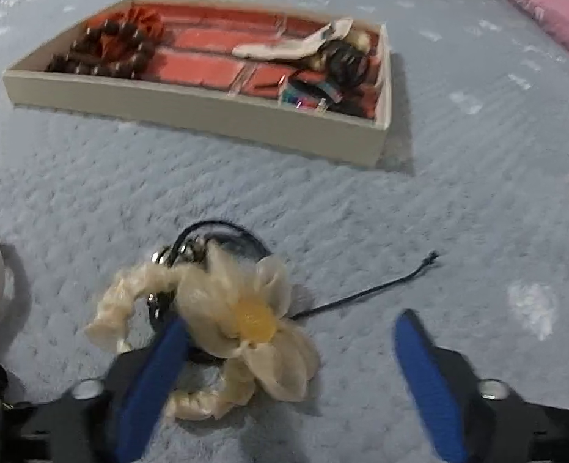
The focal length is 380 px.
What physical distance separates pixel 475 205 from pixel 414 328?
16.0cm

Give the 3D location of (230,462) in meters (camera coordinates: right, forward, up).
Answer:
(-0.021, 0.122, -0.087)

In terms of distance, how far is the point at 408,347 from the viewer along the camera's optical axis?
4.04 inches

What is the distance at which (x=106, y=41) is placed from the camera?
30.3 cm

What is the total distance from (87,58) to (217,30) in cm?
16.1

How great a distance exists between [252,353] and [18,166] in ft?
0.707

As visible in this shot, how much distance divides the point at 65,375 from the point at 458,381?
0.149m

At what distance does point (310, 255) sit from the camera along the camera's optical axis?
0.629ft

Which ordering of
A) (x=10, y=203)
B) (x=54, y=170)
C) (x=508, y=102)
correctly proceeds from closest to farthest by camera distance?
1. (x=10, y=203)
2. (x=54, y=170)
3. (x=508, y=102)

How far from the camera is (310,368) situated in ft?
0.480

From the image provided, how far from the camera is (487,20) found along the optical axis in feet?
2.138

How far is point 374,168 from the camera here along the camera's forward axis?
0.243 m

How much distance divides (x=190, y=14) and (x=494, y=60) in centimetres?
42.6

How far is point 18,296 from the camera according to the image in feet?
0.507

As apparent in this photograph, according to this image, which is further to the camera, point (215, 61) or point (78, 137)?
point (215, 61)

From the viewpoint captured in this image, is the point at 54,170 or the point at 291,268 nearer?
the point at 291,268

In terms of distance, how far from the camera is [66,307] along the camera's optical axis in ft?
0.512

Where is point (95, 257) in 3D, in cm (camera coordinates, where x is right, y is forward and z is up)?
(-9.7, 17.7, -1.4)

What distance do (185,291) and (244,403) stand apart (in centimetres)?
4.9

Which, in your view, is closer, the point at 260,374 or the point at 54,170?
the point at 260,374

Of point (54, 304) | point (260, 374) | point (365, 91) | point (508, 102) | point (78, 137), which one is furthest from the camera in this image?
point (508, 102)

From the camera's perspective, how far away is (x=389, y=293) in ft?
0.587

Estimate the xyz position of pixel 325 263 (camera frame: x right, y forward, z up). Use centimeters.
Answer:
(2.1, 18.9, -1.6)
